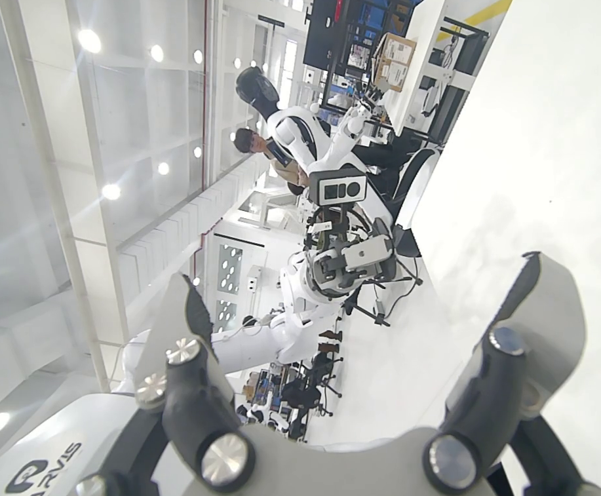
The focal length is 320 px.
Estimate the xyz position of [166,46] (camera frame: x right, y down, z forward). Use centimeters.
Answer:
(-186.9, -293.4, 479.2)

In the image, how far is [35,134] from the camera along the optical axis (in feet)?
11.615

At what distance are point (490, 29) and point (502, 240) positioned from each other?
7.956 ft

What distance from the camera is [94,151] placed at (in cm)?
384.6

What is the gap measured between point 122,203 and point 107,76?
165.3 cm

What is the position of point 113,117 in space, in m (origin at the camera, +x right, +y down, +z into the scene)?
(-2.372, -1.704, 4.390)

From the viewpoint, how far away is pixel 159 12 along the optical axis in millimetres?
4568

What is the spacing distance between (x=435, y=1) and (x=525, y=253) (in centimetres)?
152.5

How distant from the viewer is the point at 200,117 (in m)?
5.958

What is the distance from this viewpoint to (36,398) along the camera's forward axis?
454.9 cm

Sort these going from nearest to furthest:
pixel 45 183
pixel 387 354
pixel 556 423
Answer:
pixel 556 423 → pixel 387 354 → pixel 45 183

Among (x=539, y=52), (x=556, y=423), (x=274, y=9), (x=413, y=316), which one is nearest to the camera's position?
(x=556, y=423)

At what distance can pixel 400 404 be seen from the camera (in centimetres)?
208.1

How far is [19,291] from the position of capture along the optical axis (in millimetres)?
4002

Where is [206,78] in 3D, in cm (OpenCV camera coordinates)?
(-156.2, -303.4, 572.9)

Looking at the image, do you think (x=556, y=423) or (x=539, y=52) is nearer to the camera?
(x=556, y=423)

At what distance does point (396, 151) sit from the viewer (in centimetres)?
225.6

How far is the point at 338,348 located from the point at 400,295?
100.77 inches

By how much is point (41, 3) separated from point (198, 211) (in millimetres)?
3162

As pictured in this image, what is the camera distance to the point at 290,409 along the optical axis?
4.600m

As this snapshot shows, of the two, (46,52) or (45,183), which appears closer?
(46,52)

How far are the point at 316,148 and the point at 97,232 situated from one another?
12.014 feet

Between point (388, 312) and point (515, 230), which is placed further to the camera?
point (388, 312)
